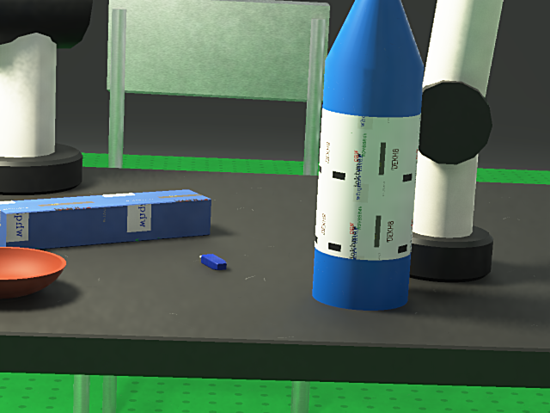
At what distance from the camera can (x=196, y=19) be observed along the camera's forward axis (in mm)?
2660

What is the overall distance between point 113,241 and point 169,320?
239mm

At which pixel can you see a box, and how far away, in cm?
[103, 219], 123.8 cm

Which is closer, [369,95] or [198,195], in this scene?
[369,95]

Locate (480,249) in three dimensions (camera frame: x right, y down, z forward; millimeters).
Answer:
(173, 36, 1173)

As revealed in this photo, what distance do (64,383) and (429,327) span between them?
6.806ft

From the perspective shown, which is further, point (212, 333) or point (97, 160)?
point (97, 160)

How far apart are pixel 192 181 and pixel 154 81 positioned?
116.8 centimetres

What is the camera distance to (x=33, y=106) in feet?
4.739

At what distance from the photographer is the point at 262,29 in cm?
266.1

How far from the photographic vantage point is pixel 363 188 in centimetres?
105.6

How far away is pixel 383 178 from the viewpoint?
1055 millimetres

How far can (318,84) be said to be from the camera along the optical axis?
8.757 feet

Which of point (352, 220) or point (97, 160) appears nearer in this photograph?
point (352, 220)

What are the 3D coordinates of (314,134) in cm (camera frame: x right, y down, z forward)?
(7.7, -13.8, 268.8)

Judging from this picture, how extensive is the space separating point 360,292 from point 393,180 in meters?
0.090

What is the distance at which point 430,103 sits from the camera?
114.6 centimetres

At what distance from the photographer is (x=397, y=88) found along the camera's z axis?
104.3 cm
